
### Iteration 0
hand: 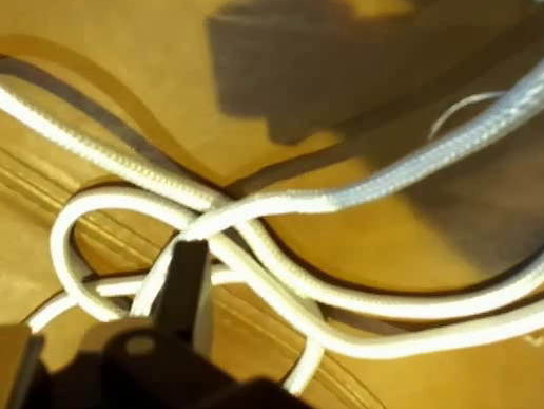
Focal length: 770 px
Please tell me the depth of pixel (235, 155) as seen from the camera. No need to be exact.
225 mm
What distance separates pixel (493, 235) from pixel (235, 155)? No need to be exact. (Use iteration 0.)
77 mm

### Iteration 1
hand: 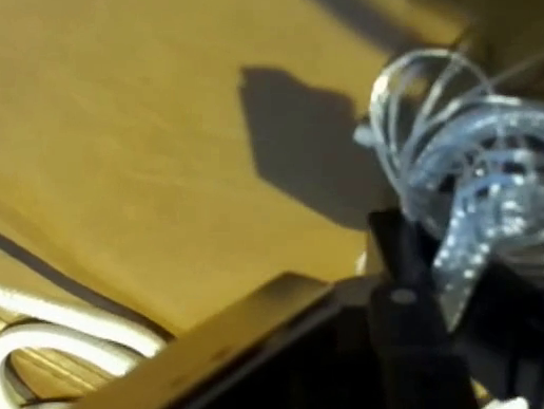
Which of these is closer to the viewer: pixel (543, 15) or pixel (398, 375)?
Pixel (398, 375)

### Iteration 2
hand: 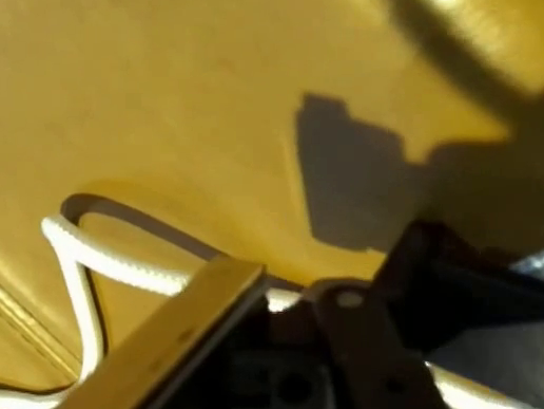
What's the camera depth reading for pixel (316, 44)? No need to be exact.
164 mm
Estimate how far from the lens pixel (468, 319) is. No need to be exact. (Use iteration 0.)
235 mm

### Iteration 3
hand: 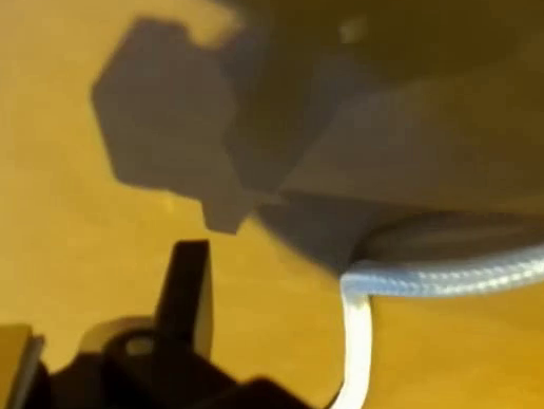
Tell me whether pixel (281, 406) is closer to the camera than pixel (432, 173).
Yes
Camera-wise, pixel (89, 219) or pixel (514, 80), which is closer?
Pixel (514, 80)
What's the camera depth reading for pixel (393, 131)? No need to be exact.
166 mm
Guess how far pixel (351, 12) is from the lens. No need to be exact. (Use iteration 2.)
157 mm
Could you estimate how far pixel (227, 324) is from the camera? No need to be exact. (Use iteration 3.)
213 mm
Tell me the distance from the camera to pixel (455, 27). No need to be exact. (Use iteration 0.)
188 mm
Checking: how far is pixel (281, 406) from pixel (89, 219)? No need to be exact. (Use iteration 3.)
118 mm
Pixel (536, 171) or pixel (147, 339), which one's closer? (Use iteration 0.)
Pixel (147, 339)
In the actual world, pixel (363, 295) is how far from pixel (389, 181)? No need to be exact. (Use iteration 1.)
49 mm
